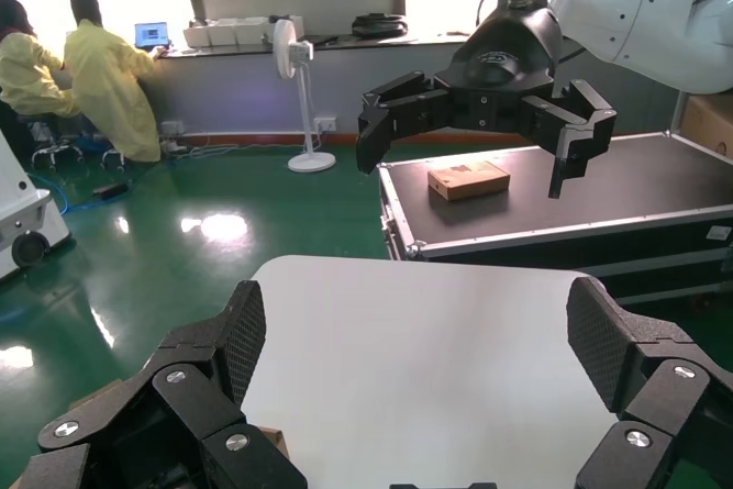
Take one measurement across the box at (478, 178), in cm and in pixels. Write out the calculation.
Real size ≈ 25.9 cm
Opposite edges: (431, 186), (508, 174)
Size in the image = √((508 − 431)² + (186 − 174)²) = 78 px
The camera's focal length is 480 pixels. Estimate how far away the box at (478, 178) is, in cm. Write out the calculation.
Distance = focal length × real size ÷ size in the image = 480 × 25.9 ÷ 78 = 159.4 cm
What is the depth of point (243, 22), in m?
3.25
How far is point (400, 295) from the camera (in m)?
0.78
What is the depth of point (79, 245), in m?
2.33
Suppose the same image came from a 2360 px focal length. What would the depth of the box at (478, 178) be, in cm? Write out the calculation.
Distance = focal length × real size ÷ size in the image = 2360 × 25.9 ÷ 78 = 783.6 cm
